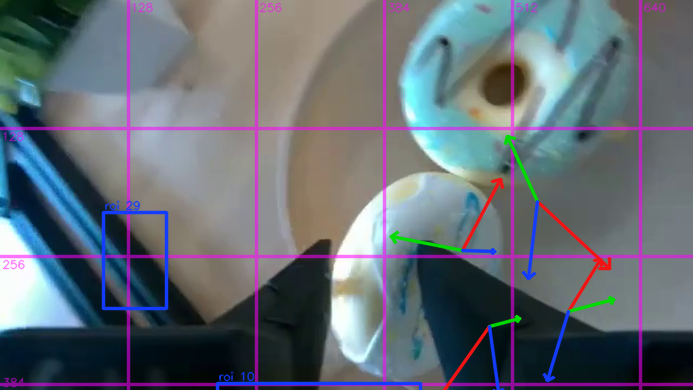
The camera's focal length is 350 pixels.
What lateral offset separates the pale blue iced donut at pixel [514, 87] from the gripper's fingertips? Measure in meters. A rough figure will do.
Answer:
right 0.06
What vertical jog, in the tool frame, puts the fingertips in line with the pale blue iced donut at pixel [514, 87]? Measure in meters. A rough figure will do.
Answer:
up 0.05
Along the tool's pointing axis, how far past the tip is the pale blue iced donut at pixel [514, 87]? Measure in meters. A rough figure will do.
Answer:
0.05
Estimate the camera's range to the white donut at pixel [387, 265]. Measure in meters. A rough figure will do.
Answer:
0.11
